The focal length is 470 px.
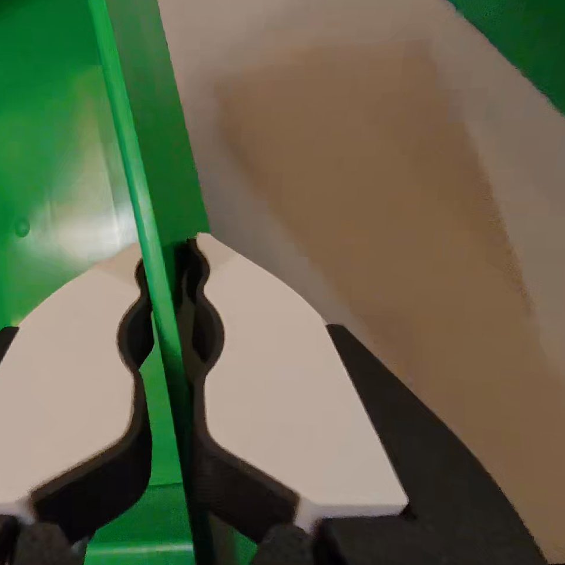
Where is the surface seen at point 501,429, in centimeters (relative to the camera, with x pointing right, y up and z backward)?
(11.3, -8.2, -29.7)

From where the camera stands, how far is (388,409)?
0.08m

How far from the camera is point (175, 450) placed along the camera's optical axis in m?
0.19

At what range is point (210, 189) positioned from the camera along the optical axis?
12.59 inches

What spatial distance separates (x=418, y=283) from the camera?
30.8 cm

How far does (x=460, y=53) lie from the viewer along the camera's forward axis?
322 millimetres

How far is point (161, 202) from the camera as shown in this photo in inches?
4.53

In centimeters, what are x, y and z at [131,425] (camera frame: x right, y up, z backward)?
(-2.4, -2.3, -7.1)

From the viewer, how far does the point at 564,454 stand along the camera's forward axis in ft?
0.96

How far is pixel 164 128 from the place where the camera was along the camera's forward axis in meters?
0.14

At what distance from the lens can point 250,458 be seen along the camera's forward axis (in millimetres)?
70
